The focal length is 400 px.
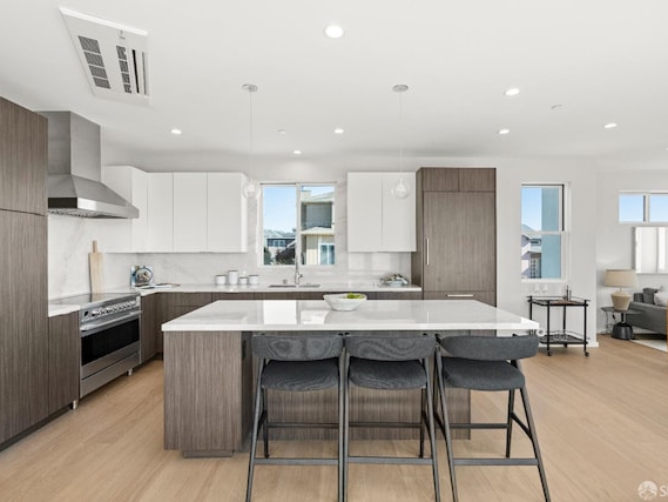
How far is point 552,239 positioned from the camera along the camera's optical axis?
5.74 meters

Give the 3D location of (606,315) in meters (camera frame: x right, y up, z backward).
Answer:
(4.34, -1.03, -6.32)

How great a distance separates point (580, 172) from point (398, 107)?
3.43 m

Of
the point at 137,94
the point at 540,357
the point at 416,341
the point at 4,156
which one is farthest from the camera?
the point at 540,357

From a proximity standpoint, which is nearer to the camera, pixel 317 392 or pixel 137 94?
pixel 317 392

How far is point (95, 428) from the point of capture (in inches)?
121

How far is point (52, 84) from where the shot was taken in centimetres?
318

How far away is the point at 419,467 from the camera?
2455 millimetres

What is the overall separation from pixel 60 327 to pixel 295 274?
9.23 ft

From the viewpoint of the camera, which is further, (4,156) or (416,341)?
(4,156)

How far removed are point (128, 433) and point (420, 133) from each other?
393 cm

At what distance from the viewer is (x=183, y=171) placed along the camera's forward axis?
5.53m

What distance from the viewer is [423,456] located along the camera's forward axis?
254 centimetres

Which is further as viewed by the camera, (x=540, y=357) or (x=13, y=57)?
(x=540, y=357)

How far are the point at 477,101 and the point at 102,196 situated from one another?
3625mm

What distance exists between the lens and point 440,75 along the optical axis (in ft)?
9.90

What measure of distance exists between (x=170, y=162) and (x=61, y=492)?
418 cm

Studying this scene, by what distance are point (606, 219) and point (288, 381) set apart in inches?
248

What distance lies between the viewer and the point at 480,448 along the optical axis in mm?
2694

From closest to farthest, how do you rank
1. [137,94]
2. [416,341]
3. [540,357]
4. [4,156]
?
[416,341]
[4,156]
[137,94]
[540,357]

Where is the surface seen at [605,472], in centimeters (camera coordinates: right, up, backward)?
(163, -132, -238)

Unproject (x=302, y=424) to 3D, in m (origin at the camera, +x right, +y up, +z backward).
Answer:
(-0.20, -1.09, -2.53)

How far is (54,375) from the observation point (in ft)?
10.3
